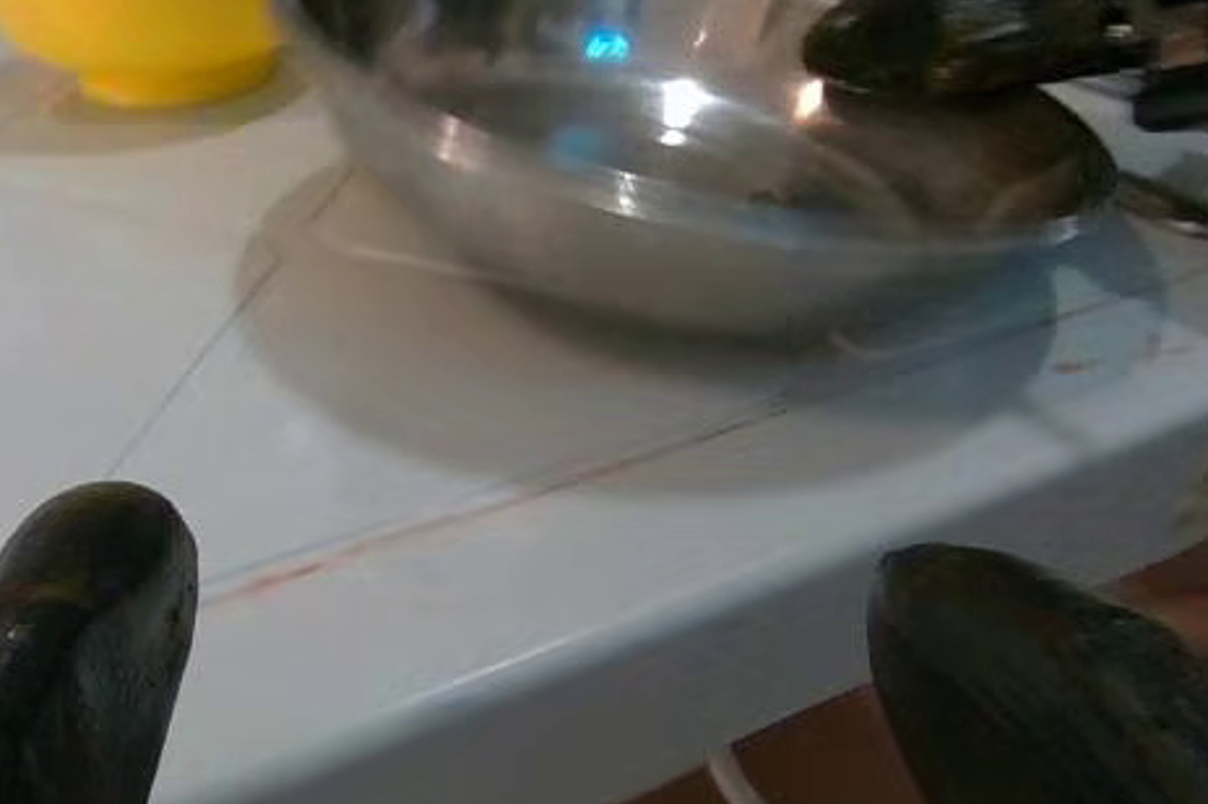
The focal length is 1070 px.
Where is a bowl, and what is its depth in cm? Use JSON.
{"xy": [600, 115], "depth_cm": 26.3}
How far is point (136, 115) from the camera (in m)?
0.291
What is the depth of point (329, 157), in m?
0.255
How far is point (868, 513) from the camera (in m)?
0.160
